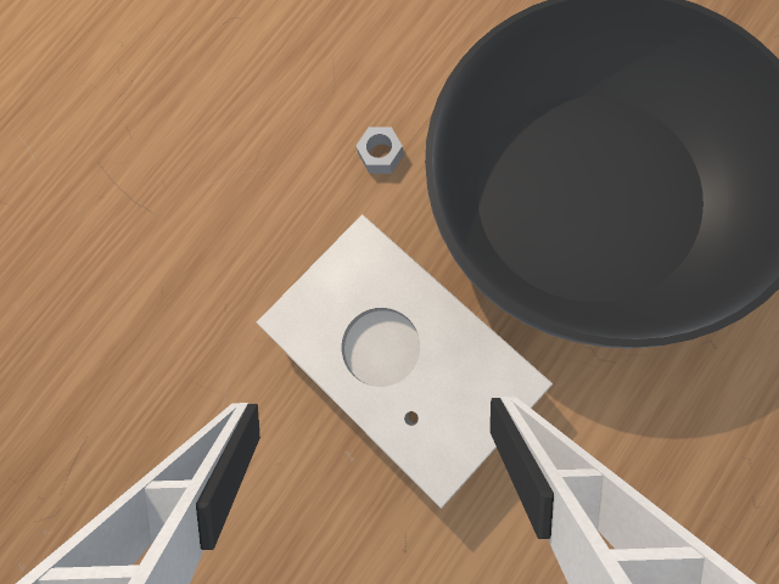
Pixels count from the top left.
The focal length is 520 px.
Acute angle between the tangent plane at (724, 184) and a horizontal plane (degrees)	42
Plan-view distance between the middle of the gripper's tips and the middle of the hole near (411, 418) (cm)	0.5
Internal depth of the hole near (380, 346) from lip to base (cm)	0.7
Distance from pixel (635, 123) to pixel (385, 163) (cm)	11.7
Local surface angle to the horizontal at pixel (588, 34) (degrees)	67
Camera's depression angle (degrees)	77
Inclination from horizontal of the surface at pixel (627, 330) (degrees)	59
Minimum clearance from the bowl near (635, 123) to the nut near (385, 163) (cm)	2.5
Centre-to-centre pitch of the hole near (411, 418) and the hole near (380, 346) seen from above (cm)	3.1
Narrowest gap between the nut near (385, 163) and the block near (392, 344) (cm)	3.1
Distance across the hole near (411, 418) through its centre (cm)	0.5
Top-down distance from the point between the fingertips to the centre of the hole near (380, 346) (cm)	2.6
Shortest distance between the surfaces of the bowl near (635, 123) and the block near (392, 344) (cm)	0.9
